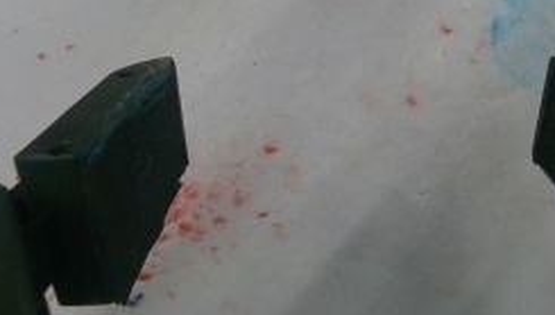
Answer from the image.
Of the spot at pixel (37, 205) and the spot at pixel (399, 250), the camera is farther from the spot at pixel (399, 250).
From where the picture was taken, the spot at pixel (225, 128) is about 16 cm away.
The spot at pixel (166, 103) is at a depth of 10 cm.
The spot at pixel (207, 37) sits 18 cm from the camera.
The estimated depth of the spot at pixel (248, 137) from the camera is 16 cm.
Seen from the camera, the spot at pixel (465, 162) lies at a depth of 13 cm.
